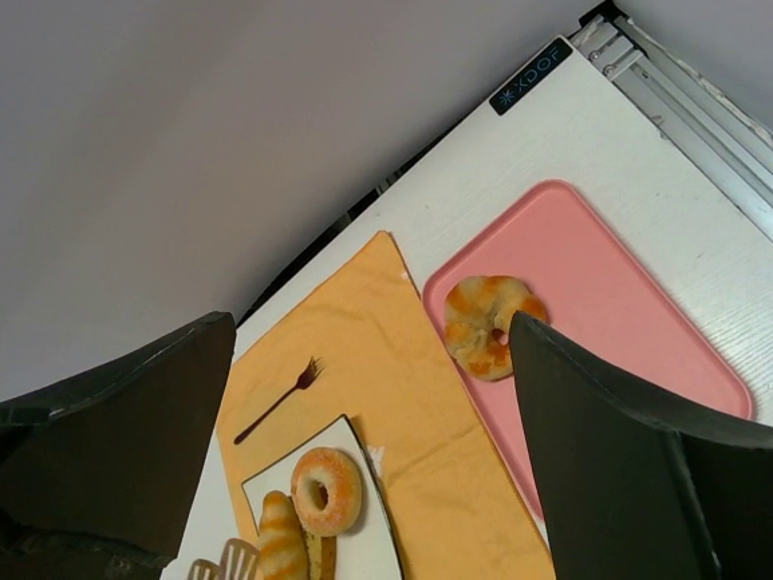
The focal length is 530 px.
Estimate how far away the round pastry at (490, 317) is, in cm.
56.1
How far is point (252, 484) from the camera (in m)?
0.735
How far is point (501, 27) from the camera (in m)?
0.594
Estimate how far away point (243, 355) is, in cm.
84.4
